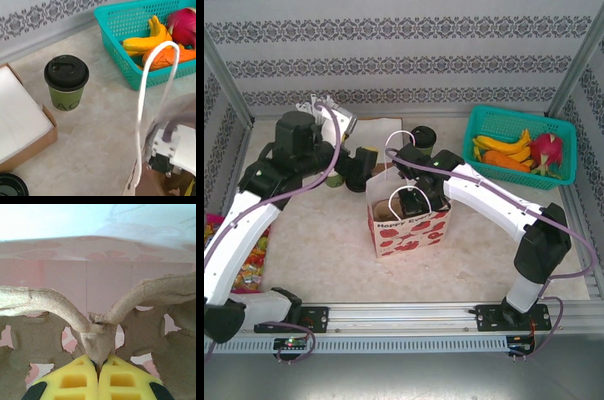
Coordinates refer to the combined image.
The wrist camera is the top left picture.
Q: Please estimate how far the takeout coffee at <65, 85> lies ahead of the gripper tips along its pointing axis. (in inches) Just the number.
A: 12.7
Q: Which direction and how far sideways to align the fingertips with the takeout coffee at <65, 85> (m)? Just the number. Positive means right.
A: -0.050
